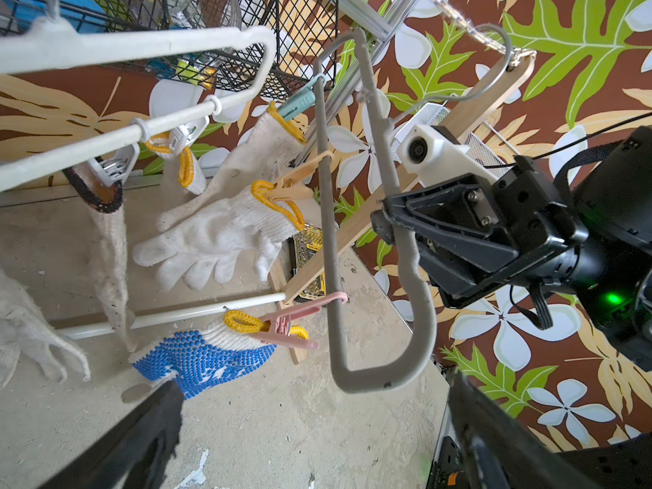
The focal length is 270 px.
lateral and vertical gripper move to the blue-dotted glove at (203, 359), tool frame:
110 mm to the left and 125 mm down
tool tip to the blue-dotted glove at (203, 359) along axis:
123 mm
